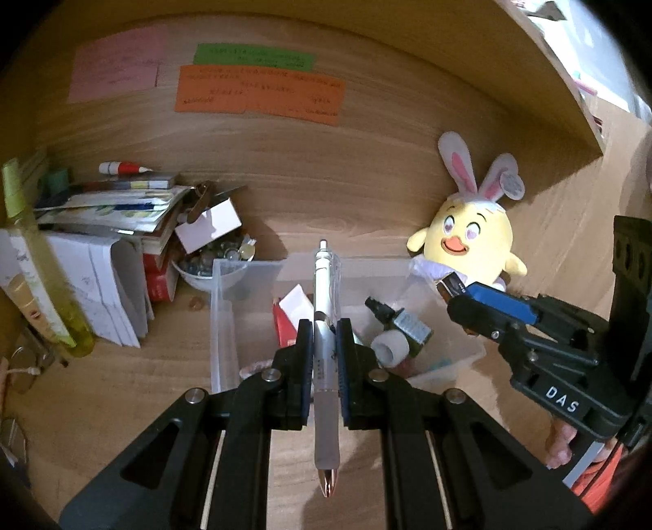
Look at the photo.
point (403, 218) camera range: 418 mm.
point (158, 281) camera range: 233 mm.
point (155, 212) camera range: 180 mm.
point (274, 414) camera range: 66 mm.
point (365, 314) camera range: 333 mm.
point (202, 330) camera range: 255 mm.
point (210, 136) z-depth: 254 mm.
